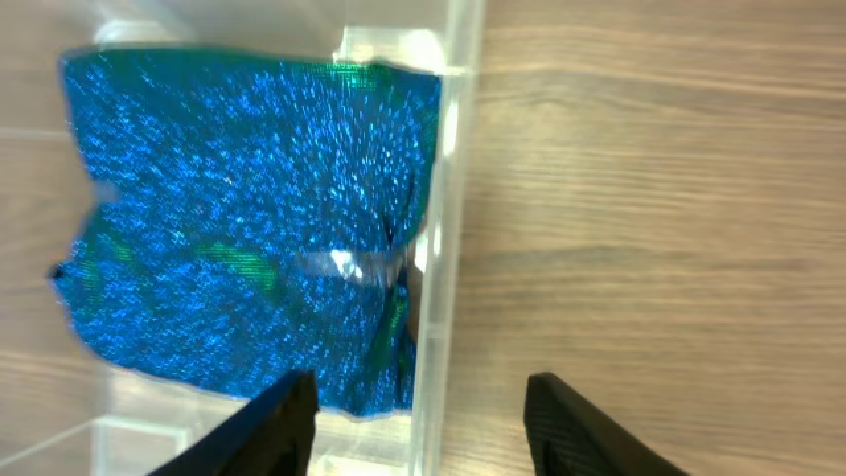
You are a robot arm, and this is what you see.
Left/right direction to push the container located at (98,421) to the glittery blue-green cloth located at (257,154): right.
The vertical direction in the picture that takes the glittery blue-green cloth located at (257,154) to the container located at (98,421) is down.
